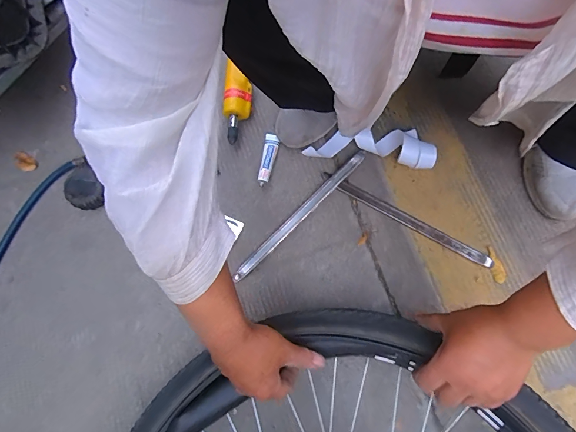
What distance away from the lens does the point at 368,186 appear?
22.15 inches

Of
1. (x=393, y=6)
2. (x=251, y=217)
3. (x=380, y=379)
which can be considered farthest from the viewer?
(x=251, y=217)

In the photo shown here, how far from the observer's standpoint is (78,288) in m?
0.56

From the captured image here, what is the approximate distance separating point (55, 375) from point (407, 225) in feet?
1.91

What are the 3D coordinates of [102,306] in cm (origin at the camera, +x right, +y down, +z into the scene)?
(-28.9, 14.2, 55.0)

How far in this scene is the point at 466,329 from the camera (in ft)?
1.13

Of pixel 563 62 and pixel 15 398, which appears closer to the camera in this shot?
pixel 563 62

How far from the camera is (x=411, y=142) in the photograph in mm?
532

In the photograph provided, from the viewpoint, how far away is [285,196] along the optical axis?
0.57 m

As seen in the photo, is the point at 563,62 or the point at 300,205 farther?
the point at 300,205

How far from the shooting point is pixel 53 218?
59.0cm

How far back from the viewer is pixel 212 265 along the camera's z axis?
0.966 feet

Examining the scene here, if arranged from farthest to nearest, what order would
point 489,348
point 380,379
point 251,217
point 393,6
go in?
point 251,217 → point 380,379 → point 489,348 → point 393,6

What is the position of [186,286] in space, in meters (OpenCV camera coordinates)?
(-0.084, 0.059, 0.292)

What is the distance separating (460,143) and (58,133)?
2.318 ft

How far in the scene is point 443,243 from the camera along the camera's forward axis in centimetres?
52.8

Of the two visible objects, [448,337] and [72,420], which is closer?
[448,337]

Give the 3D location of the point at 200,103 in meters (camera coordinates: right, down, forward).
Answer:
(-0.059, -0.076, 0.237)

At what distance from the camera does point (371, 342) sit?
1.356 feet

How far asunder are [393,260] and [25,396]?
59.3 cm

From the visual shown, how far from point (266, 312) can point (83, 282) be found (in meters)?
0.30

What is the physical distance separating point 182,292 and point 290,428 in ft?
1.03

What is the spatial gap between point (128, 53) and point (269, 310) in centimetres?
42.0
